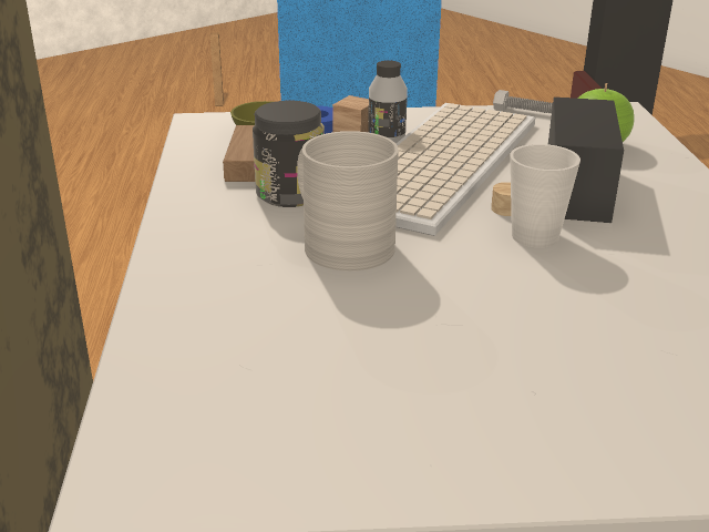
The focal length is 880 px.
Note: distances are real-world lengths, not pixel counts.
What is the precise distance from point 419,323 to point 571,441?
18.3 cm

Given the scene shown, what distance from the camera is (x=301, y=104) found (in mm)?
972

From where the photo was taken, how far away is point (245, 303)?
801 millimetres

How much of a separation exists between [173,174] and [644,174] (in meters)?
0.562

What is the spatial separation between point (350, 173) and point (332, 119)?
1.205 ft

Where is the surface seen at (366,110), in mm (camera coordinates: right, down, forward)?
(15, -201, 1136)

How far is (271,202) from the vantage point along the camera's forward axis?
97.0 centimetres

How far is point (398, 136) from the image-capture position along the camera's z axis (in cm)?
112.1

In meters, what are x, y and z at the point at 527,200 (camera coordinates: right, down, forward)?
(0.170, -0.065, 0.869)

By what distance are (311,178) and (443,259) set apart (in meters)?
0.157

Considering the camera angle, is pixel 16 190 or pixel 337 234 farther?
pixel 16 190

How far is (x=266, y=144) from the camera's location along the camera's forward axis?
0.938m

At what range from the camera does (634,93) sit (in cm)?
277.4

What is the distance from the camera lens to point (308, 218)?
0.851 meters

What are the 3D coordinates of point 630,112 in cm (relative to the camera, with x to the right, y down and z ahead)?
(33.8, -18.8, 108.6)

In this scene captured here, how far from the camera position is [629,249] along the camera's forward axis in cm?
89.4

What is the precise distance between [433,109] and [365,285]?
0.497 metres

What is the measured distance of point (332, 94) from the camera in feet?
7.151

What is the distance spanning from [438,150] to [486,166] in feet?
0.227
